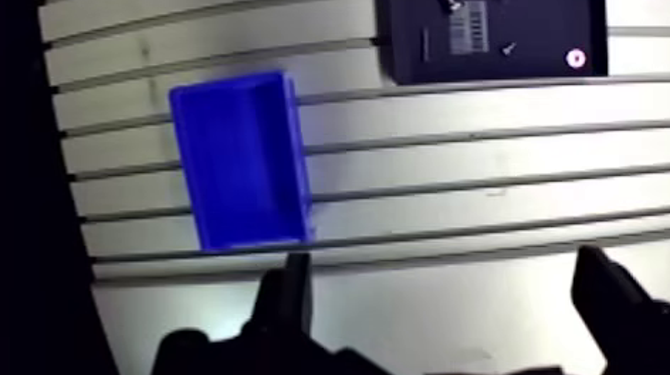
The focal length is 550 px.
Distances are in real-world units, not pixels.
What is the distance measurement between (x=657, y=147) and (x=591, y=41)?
0.469ft

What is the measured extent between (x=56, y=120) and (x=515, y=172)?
50.0 centimetres

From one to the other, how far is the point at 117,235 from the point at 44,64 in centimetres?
20.9

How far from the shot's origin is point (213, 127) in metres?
0.530

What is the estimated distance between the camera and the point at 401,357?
590mm

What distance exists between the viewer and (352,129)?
1.743 feet

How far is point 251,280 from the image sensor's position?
56.8 cm

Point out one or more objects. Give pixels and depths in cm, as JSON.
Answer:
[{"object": "barcode label", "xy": [470, 29], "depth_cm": 49.0}, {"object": "dark tray", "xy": [548, 16], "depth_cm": 48.2}, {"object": "blue bin", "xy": [240, 161], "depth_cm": 54.1}, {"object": "white washer", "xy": [575, 60], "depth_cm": 49.1}, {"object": "little screw", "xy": [508, 51], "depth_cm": 49.4}]

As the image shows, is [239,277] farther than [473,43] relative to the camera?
Yes

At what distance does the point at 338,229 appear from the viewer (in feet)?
1.841

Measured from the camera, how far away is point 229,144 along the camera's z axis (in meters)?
0.536

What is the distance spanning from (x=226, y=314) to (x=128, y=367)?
163 millimetres

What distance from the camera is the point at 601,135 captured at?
0.517m

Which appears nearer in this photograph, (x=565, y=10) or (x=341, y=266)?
(x=565, y=10)

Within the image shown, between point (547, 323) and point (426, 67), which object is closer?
point (426, 67)

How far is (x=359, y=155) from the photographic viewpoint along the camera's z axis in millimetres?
538

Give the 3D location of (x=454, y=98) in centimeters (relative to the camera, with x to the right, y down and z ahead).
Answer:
(11.6, -8.7, 51.7)

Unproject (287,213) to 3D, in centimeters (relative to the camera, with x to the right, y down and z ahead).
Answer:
(-4.8, 2.6, 54.8)
